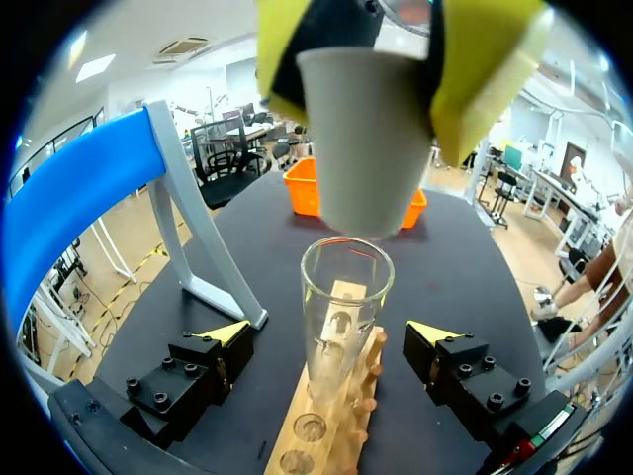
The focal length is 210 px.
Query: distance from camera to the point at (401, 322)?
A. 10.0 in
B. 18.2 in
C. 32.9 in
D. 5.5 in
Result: A
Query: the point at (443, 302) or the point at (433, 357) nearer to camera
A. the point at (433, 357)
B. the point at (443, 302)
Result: A
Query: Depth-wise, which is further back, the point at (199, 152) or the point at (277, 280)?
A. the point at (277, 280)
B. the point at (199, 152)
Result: B
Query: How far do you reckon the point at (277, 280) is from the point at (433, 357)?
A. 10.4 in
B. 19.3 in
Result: A
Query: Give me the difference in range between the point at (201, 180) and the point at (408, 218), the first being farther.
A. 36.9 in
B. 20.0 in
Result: A
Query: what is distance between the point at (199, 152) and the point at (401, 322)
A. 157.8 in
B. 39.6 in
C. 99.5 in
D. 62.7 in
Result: D
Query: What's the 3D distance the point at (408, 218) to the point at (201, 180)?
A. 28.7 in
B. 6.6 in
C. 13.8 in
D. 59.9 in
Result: D
